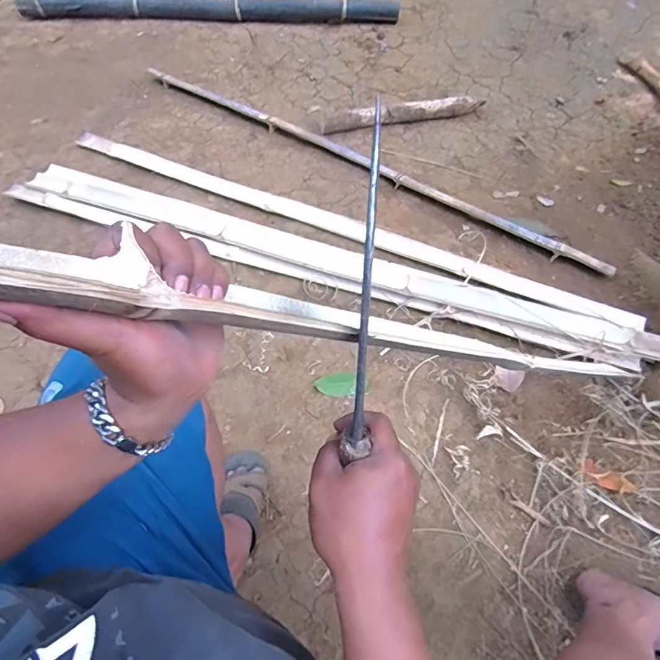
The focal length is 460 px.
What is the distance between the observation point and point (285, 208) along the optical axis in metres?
1.373

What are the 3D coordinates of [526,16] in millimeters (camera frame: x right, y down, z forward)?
(919, -1464, 2169)

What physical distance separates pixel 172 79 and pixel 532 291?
155.3cm

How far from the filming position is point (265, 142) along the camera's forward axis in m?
1.597

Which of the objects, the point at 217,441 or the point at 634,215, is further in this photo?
the point at 634,215

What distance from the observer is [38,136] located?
5.409 ft

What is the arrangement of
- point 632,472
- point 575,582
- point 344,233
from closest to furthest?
point 575,582 → point 632,472 → point 344,233

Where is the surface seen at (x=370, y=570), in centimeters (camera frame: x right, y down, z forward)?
(2.7, 15.9, 30.8)

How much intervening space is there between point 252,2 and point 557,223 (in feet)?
5.635

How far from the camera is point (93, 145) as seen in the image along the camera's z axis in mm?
1545

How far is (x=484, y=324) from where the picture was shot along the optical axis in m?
1.114

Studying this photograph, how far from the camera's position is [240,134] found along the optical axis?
1621 millimetres

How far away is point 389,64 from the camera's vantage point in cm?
194.6

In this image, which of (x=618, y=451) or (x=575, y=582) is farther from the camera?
(x=618, y=451)

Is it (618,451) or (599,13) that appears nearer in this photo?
(618,451)

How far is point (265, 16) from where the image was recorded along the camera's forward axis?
2.121 metres

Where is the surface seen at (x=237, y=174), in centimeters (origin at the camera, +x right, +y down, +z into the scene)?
(-29.8, -49.9, 149.0)

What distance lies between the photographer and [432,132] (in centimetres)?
163.9

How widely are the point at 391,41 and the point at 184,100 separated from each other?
96.1 centimetres

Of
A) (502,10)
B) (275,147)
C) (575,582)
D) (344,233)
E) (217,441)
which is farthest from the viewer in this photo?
(502,10)

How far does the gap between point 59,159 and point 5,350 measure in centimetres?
78.8

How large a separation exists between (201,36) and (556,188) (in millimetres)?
1658

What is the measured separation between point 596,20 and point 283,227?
6.384 ft
